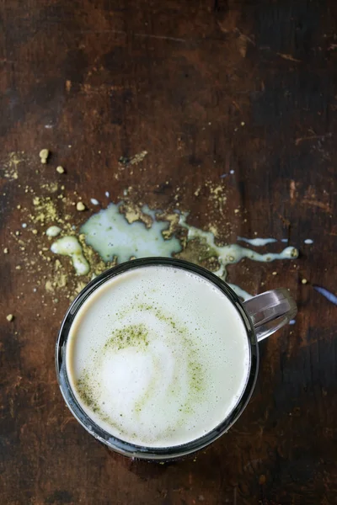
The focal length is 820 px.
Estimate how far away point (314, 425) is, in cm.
41.5
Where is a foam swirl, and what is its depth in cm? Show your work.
Position in the image: (145, 374)
Edge pixels: (125, 433), (163, 312)
Span in the image = √((163 - 125)² + (433 - 312)²) = 127 px
Real span ≈ 5.6 cm
Distance = focal length × real span / span in the image = 820 × 5.6 / 127 = 36.2 cm
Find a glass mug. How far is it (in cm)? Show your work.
Position in the image: (256, 330)
Edge pixels: (69, 407), (291, 298)
Span in the image = √((291 - 69)² + (407 - 298)²) = 247 px
Real span ≈ 11.1 cm
Distance = focal length × real span / span in the image = 820 × 11.1 / 247 = 36.9 cm
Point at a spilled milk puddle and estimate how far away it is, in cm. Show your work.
Position in the image: (157, 240)
Edge pixels: (56, 240), (296, 255)
Span in the image = √((296 - 56)² + (255 - 240)²) = 240 px
Real span ≈ 12.4 cm
Distance = focal length × real span / span in the image = 820 × 12.4 / 240 = 42.4 cm
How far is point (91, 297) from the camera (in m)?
0.367
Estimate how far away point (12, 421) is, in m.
0.412
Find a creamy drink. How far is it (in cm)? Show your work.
Position in the image: (158, 356)
Edge pixels: (66, 351), (249, 361)
Span in the image = √((249 - 66)² + (361 - 351)²) = 183 px
Real span ≈ 8.1 cm
Distance = focal length × real span / span in the image = 820 × 8.1 / 183 = 36.3 cm
